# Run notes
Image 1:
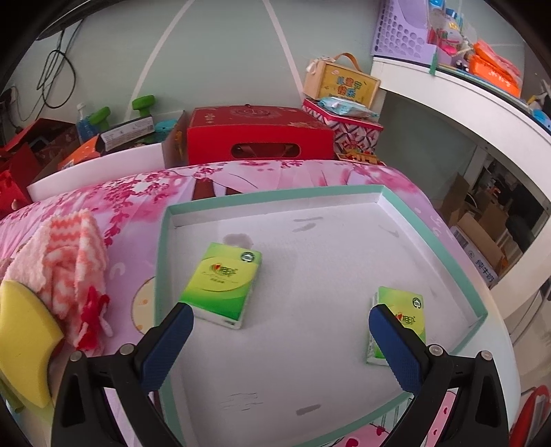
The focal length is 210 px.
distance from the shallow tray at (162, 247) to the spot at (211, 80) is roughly 57.6 cm
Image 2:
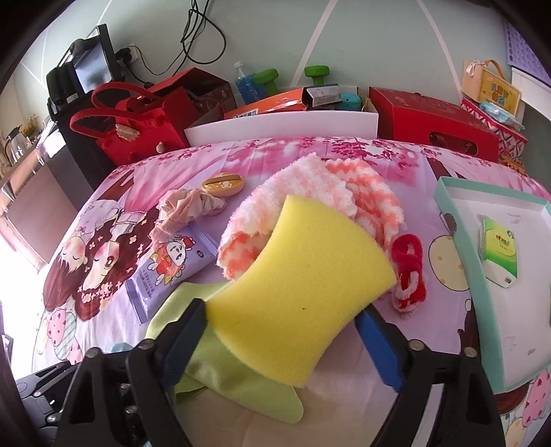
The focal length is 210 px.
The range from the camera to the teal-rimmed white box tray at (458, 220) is 15.0 cm.
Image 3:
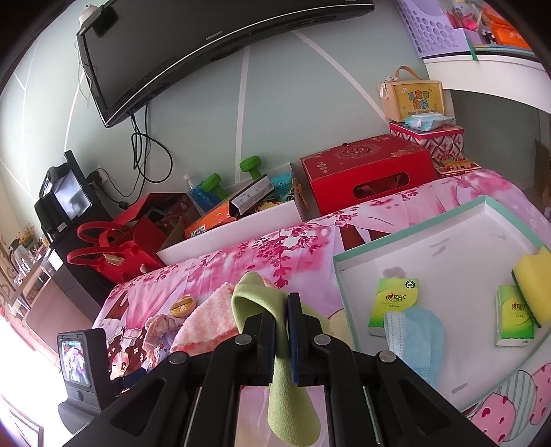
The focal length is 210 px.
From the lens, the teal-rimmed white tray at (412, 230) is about 25.2 cm away.
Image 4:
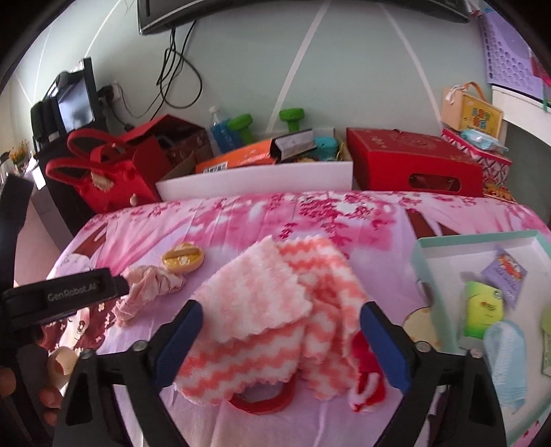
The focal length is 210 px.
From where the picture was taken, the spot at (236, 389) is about 11.9 cm away.
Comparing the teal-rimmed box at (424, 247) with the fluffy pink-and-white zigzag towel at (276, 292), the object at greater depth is the teal-rimmed box.
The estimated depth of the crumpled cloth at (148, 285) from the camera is 17.0 cm.
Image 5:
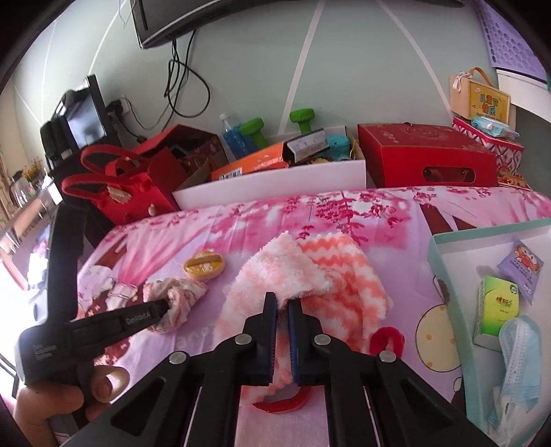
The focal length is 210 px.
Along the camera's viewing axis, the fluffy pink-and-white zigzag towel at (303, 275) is 13.2 cm out.
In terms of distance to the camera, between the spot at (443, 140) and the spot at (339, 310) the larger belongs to the spot at (443, 140).
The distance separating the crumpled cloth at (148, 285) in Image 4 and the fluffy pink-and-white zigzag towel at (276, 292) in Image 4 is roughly 12.8 cm.
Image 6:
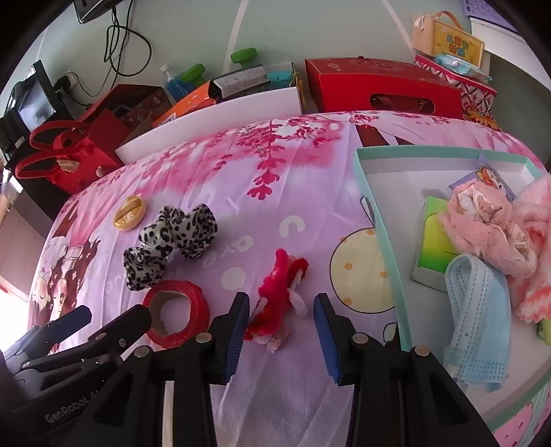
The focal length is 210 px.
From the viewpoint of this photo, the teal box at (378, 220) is 12.5 cm away.
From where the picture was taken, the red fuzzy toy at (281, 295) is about 11.9 cm away.
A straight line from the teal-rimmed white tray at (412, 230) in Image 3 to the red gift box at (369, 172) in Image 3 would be 23.9 cm long.
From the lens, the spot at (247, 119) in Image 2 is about 36.1 cm away.
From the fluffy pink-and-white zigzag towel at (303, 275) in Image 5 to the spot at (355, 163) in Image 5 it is 27.1 cm.
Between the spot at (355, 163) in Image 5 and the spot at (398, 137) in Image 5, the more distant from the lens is the spot at (398, 137) in Image 5.
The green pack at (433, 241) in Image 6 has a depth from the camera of 10.8 cm.
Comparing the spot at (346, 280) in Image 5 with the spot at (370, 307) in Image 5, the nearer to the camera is the spot at (370, 307) in Image 5.
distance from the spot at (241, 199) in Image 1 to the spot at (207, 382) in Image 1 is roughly 18.3 cm
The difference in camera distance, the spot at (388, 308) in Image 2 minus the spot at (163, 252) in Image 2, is -4.4 cm.
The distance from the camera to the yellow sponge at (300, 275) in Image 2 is 10.0 cm.
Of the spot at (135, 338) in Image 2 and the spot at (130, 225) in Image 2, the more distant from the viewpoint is the spot at (130, 225) in Image 2.
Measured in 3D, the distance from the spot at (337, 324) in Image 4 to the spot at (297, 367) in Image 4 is 4.3 cm.
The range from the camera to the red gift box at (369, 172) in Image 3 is 44.0 cm.
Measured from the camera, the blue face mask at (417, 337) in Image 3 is 13.1 cm away.
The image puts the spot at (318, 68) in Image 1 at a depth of 43.6 cm.
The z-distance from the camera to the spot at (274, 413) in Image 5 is 11.8 cm.
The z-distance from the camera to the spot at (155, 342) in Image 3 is 25.7 cm.
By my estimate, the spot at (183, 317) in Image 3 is 31.4 cm from the camera.
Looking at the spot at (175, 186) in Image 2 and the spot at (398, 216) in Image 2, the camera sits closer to the spot at (398, 216) in Image 2.
